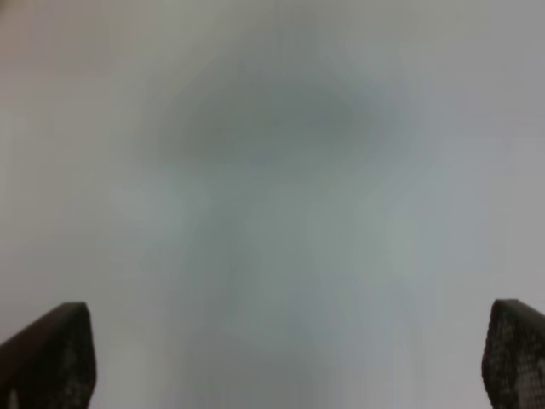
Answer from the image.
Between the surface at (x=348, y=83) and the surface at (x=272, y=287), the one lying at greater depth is the surface at (x=348, y=83).
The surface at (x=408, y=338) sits 33 centimeters from the camera.
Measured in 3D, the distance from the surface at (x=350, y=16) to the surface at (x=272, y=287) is 23 centimeters.
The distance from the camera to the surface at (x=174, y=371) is 32 centimeters.
